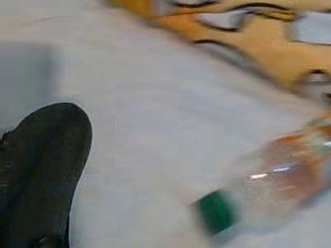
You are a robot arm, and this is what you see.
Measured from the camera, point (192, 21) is 0.529 meters away.
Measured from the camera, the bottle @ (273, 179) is 0.354 meters away.
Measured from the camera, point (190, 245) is 0.311 meters away.
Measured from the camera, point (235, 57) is 0.497 meters away.
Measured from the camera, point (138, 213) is 0.331 meters away.
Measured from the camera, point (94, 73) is 0.489 meters away.
